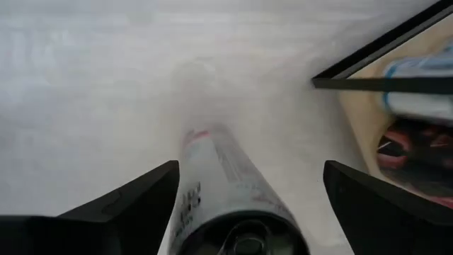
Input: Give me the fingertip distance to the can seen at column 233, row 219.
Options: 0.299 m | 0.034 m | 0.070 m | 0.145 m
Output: 0.034 m
